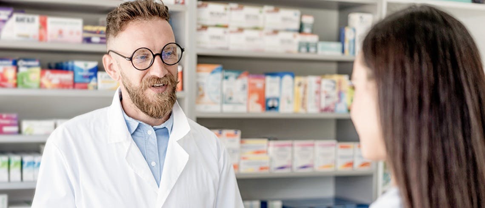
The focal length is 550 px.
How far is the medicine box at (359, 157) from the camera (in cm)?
360.0
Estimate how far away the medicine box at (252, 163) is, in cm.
333.6
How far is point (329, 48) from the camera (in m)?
3.500
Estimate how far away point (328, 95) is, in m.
3.490
